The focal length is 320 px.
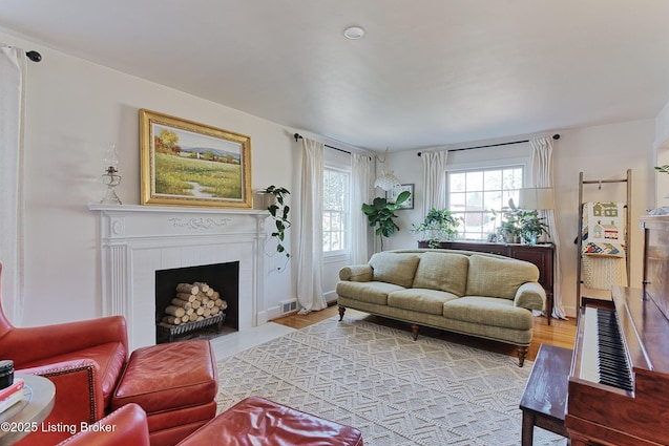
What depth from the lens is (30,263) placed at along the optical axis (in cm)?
227

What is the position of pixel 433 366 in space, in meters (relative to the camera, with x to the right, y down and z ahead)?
(0.85, 1.25, 2.77)

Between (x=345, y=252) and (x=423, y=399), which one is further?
(x=345, y=252)

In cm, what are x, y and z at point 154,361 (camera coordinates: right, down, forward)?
(-102, 78, 181)

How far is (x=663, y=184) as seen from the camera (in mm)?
3619

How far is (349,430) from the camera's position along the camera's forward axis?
49.9 inches

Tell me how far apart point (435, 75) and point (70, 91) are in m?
2.89

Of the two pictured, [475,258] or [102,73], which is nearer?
[102,73]

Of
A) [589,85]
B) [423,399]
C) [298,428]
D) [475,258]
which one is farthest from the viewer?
[475,258]

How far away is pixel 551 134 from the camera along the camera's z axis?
4.33 meters

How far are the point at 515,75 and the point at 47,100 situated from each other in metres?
3.64

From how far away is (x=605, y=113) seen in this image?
142 inches

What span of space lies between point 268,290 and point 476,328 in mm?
2425

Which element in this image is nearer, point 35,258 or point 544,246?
point 35,258

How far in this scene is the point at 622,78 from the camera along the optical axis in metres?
2.70

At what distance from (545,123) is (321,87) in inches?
115

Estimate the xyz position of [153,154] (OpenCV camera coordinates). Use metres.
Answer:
(-1.65, -0.62, 2.92)

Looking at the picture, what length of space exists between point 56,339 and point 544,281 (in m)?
4.83

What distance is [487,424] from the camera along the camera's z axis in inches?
78.2

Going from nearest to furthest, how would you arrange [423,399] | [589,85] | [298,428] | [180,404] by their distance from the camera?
[298,428]
[180,404]
[423,399]
[589,85]

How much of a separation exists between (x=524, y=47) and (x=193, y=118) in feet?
9.69

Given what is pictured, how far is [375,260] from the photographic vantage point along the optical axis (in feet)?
14.5

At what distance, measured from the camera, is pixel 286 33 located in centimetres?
210
